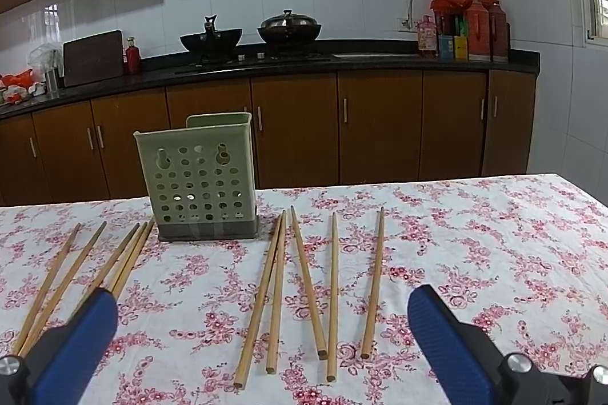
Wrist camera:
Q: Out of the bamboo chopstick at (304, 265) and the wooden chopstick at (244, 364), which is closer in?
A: The wooden chopstick
